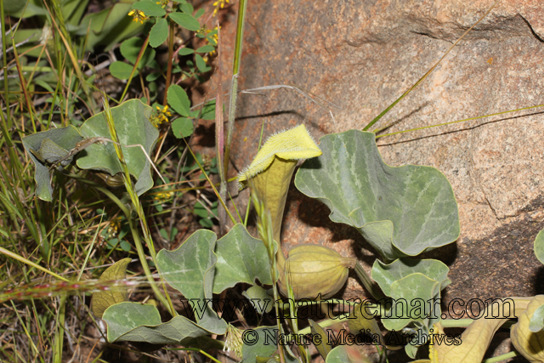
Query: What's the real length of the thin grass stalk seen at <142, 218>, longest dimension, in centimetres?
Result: ~9.6 cm
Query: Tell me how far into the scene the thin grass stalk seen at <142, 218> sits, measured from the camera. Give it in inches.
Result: ~9.9 in
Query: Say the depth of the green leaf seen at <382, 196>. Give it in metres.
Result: ~0.278 m
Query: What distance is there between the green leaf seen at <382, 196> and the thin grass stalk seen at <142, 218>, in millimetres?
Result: ~107 mm
